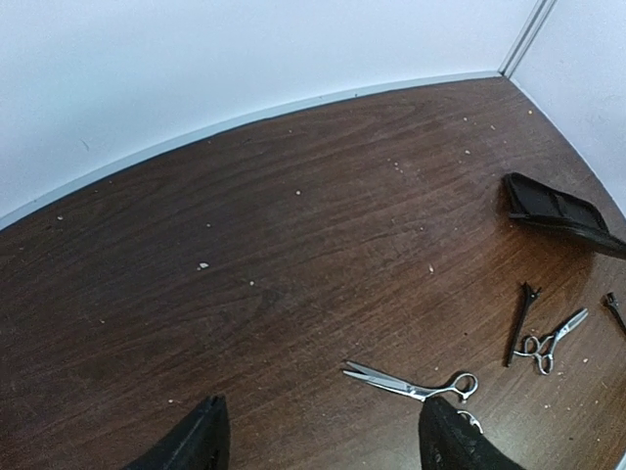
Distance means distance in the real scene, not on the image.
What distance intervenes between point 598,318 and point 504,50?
1.975 feet

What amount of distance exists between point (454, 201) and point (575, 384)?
30.5 centimetres

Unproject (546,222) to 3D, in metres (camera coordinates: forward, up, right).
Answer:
(0.391, 0.032, 0.318)

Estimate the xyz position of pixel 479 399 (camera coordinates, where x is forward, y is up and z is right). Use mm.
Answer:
(302, -166, 172)

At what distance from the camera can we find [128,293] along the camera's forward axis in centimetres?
30.5

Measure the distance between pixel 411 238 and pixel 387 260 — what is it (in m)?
0.045

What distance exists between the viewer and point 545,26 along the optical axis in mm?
513

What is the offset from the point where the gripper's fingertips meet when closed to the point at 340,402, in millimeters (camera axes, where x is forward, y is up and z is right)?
(195, -97, 18)

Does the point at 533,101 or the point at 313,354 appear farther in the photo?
the point at 533,101

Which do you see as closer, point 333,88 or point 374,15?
point 374,15

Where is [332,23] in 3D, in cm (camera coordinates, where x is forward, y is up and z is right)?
(37.7, 30.0, 1.5)

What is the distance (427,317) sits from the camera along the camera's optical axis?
33.8cm

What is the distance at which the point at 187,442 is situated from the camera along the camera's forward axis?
0.218 ft

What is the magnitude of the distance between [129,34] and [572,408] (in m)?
0.685

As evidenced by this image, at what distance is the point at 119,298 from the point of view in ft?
0.989

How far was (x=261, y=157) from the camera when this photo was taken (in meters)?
0.406

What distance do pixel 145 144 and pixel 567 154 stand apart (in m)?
0.763

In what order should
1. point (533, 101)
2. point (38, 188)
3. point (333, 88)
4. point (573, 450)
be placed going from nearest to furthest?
point (573, 450) → point (38, 188) → point (333, 88) → point (533, 101)

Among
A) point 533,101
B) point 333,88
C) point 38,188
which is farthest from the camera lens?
point 533,101

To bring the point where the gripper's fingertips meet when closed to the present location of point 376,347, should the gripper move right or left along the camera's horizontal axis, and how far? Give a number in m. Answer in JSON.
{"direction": "right", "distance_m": 0.054}

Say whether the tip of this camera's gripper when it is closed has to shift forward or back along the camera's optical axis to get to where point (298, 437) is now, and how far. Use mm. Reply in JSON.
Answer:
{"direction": "forward", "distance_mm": 176}

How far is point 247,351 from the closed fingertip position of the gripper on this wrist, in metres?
0.224

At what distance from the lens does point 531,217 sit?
15.85 inches

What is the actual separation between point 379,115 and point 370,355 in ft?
1.156

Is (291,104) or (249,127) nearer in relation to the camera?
(249,127)

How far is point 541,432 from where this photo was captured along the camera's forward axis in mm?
287

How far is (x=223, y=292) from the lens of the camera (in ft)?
1.058
